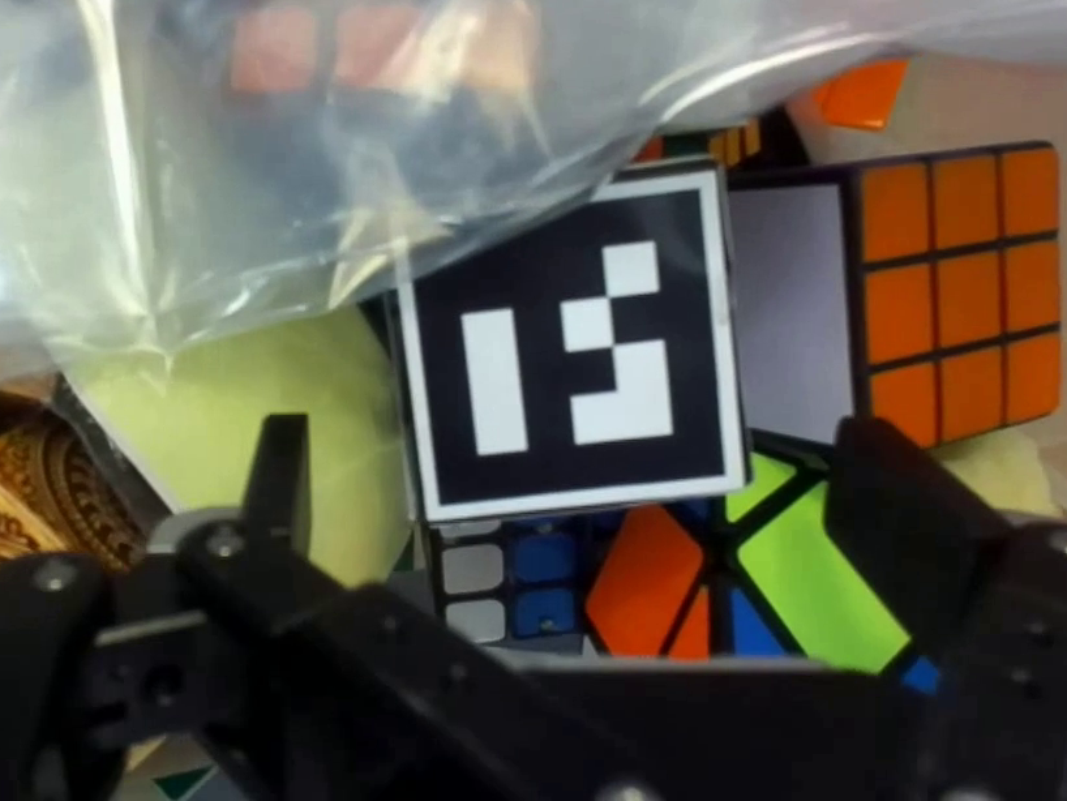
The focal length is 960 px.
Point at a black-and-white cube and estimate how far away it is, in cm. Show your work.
Pixel: (566, 333)
Endpoints: (403, 363), (731, 327)
Size in pixels = √((731 - 403)² + (363 - 327)²) = 330 px
True size ≈ 5.5 cm
Depth = focal length · true size / size in pixels = 960 · 5.5 / 330 = 16.0 cm
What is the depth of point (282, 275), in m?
0.156
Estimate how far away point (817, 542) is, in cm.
20.6
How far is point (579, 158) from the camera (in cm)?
14.7
